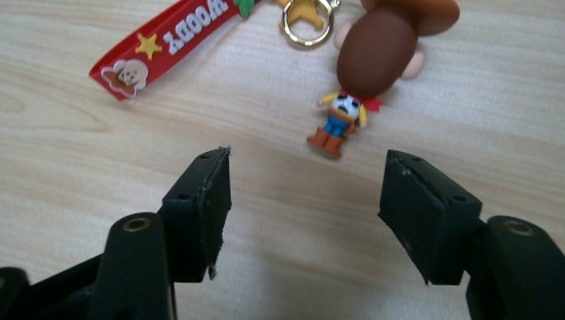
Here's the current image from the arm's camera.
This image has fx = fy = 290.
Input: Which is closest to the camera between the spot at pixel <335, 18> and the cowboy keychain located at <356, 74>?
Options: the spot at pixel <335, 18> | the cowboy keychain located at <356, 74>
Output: the cowboy keychain located at <356, 74>
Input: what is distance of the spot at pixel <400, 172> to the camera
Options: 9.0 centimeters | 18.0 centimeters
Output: 9.0 centimeters
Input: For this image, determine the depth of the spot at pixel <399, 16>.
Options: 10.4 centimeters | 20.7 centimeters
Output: 10.4 centimeters
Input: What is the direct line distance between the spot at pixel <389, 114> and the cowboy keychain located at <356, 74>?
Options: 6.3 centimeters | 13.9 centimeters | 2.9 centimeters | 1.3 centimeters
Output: 2.9 centimeters
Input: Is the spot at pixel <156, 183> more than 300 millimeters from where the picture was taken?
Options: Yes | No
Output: No
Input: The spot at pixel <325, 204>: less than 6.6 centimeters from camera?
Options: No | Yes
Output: No
